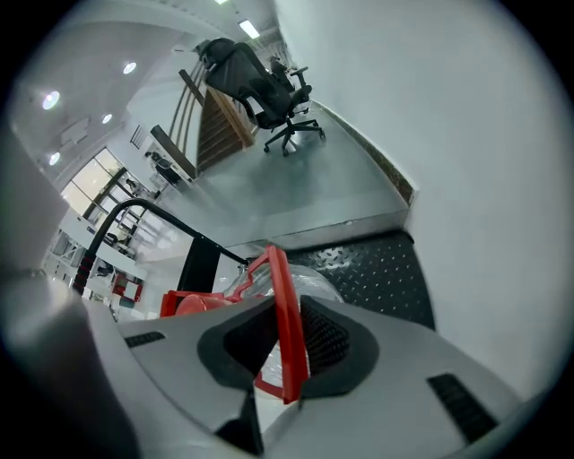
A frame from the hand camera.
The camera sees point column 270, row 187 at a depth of 100.1 centimetres.
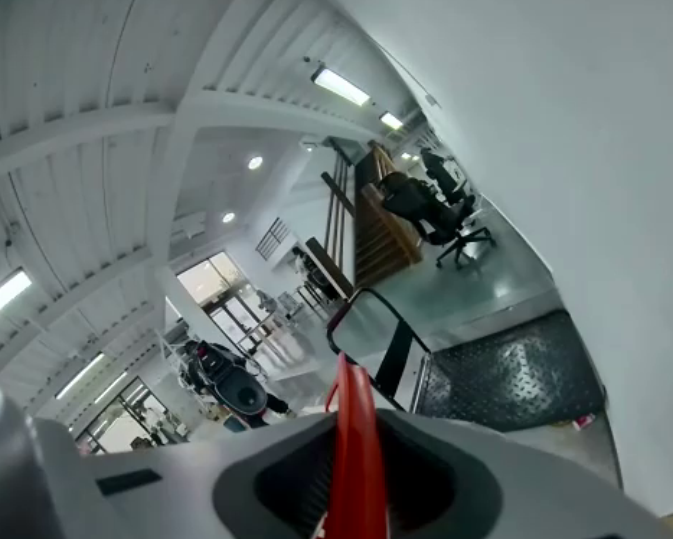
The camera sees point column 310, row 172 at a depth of 501.7 centimetres.
